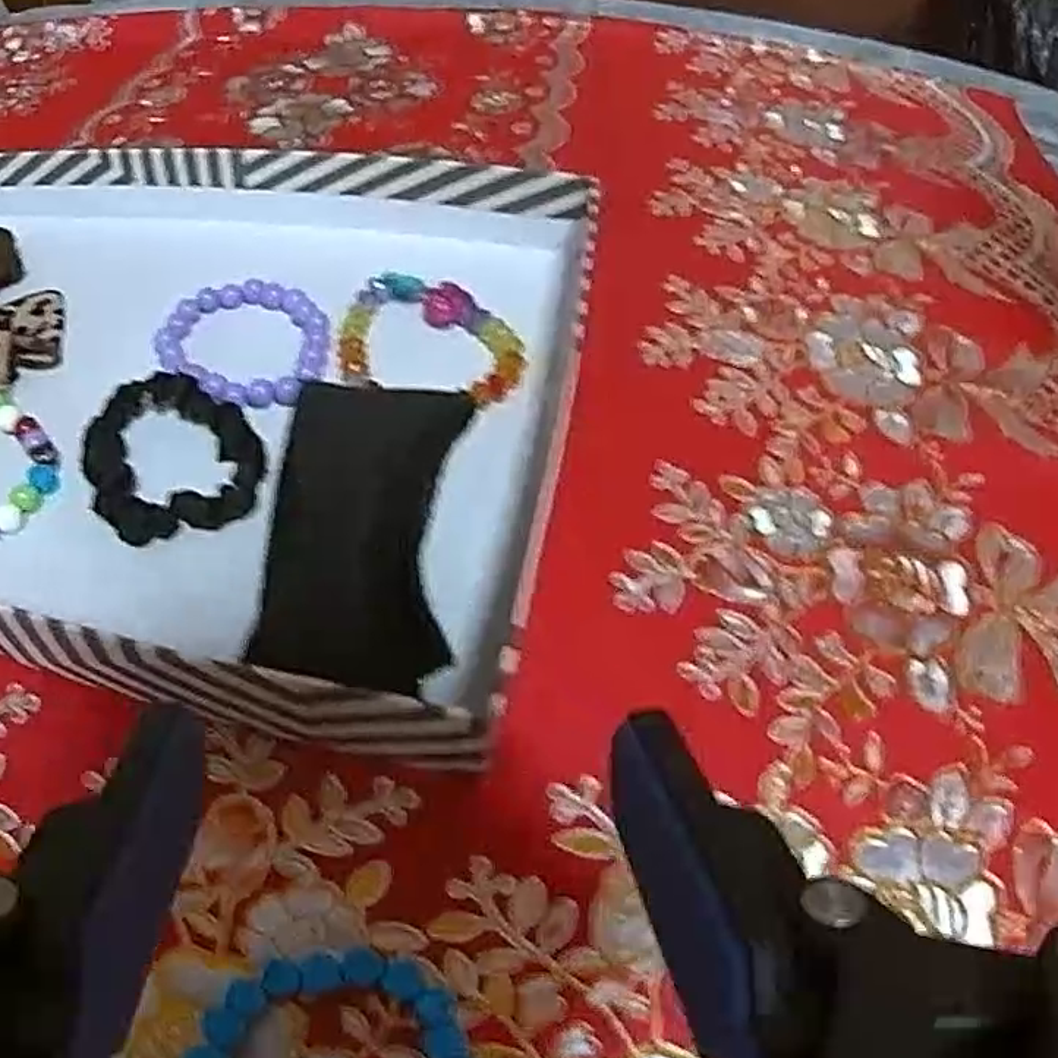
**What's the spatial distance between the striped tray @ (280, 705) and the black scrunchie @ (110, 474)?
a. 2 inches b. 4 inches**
b

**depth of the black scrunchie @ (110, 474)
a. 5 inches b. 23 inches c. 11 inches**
c

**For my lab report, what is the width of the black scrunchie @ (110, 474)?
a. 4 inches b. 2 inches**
b

